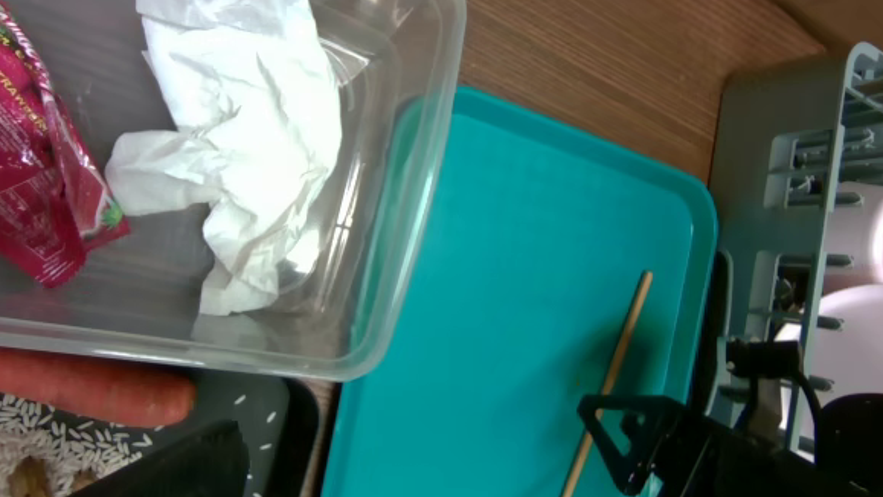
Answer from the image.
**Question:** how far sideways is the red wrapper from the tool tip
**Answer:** Close to 186 mm to the left.

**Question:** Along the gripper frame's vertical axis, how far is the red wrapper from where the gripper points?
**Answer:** That's 2 mm up, gripper frame.

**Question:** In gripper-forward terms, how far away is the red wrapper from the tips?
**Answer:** 133 mm more.

